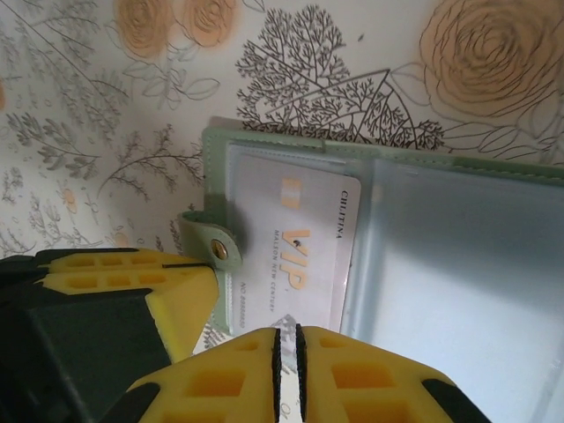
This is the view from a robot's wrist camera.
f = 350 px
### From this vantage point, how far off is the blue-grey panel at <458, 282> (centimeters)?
The blue-grey panel at <458, 282> sits about 10.9 cm away.

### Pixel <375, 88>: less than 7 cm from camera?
nope

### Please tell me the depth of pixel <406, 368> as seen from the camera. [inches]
Maybe 2.6 in.

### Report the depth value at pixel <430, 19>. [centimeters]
It's 10.1 cm away.

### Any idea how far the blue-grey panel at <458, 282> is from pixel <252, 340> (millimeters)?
I get 69 mm.

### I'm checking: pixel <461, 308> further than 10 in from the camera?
nope

